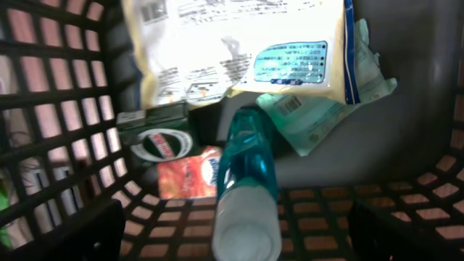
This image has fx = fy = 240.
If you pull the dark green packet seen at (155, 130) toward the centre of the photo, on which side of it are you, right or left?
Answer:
right
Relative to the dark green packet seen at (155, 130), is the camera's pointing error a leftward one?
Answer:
no
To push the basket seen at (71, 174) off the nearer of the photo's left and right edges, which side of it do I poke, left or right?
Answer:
right
